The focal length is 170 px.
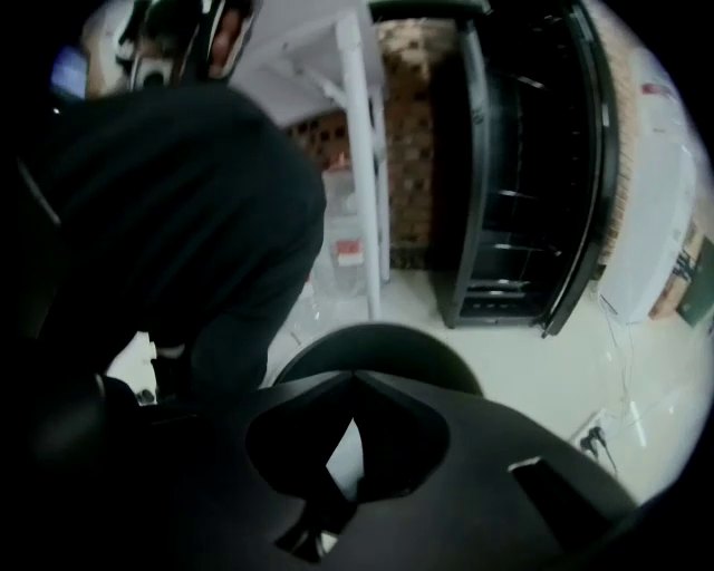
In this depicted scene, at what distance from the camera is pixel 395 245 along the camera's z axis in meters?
0.873

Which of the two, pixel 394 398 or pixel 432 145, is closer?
pixel 394 398

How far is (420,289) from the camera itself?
2.556 ft

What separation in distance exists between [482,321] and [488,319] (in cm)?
2.3

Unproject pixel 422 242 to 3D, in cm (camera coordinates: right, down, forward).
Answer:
(34.2, -22.2, 82.8)

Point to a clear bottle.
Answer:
[340,252]

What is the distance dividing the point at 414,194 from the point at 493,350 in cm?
71.5

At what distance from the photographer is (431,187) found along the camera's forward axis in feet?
2.147

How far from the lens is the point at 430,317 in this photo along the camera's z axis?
2.118ft

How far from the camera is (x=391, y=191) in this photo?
27.82 inches

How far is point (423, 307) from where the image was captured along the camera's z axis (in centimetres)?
69.3

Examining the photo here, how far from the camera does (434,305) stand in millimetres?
692

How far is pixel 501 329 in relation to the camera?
53.3 centimetres

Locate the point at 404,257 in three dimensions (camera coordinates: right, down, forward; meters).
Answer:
(0.265, -0.155, 0.899)

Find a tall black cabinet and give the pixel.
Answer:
[524,166]

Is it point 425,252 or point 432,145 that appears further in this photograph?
point 425,252

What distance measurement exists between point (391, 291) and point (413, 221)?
0.362 m

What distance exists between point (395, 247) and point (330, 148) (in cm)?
57.6

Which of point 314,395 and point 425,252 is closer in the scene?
point 314,395
